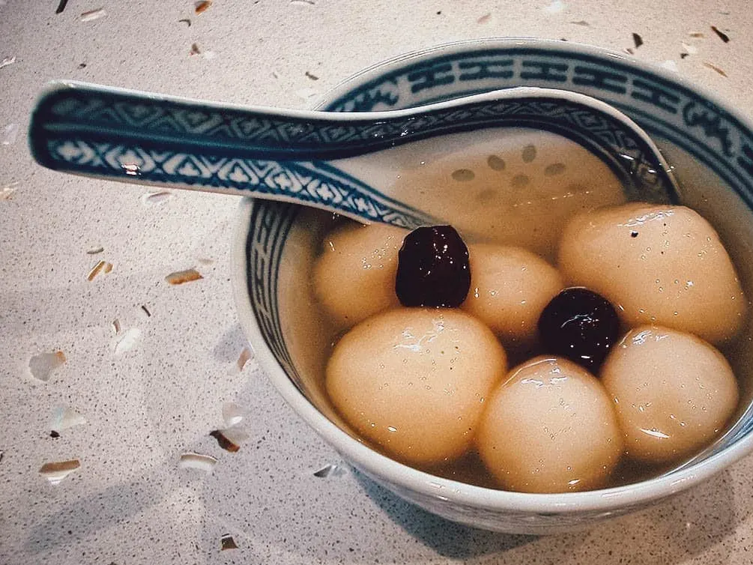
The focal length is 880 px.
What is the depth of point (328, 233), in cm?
19.6
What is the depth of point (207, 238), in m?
0.226
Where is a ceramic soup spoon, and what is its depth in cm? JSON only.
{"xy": [316, 144], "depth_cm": 17.5}
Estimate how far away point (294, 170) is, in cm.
17.3
